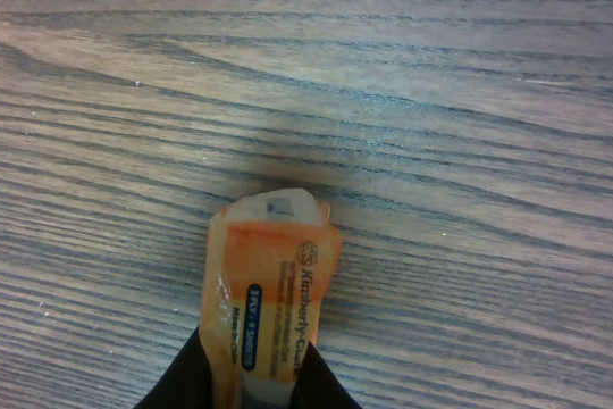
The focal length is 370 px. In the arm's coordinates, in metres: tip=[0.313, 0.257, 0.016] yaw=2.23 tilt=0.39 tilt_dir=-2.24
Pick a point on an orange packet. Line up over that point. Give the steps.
Orange packet: at (274, 239)
Where the gripper would land: (253, 338)
Offset right in the image ≈ 0.006 m
Offset up in the image ≈ 0.031 m
Image right, in the arm's axes = (cos(yaw), sin(yaw)) = (cos(2.23), sin(2.23)) = (-0.612, 0.790)
Image up, in the arm's axes = (-sin(yaw), cos(yaw)) = (-0.790, -0.612)
Move = offset right × image right + offset up × image up = 0.006 × (-0.612, 0.790) + 0.031 × (-0.790, -0.612) = (-0.028, -0.014) m
New position = tip + move = (0.313, 0.257) + (-0.028, -0.014) = (0.285, 0.243) m
Distance to move = √((-0.028)² + (-0.014)²) = 0.031 m
Already lined up (within 0.02 m)? 0.031 ≥ 0.02, so no
